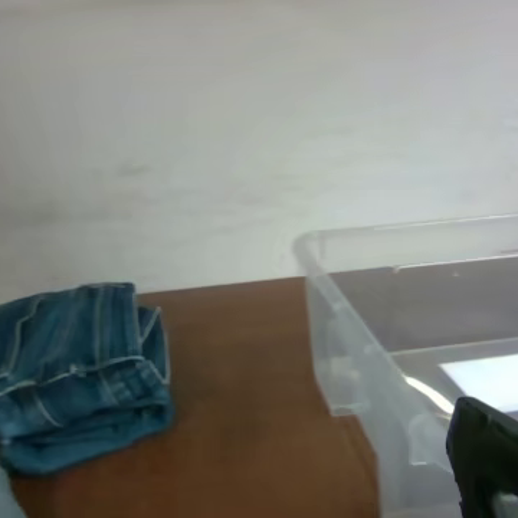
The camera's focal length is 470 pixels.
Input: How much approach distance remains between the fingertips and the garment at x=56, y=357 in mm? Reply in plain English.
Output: Roughly 250 mm ahead of the tips.
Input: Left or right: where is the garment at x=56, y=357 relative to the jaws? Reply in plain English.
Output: Confirmed: left.
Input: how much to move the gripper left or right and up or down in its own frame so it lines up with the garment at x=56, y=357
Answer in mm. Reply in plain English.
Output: Go 143 mm left and 178 mm down.
